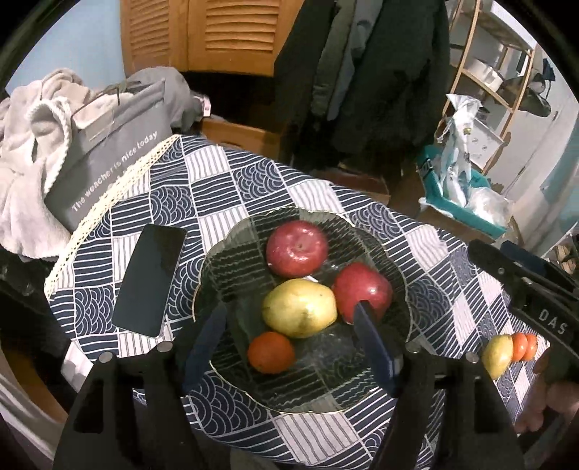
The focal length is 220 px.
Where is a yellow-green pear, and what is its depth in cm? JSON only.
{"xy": [299, 307], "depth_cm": 21.2}
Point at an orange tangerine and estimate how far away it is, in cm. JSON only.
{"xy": [271, 351], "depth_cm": 19.5}
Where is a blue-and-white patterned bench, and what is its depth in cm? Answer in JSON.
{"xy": [232, 188], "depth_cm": 34.7}
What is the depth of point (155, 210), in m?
0.30
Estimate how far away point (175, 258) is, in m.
0.27
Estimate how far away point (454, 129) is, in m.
0.39
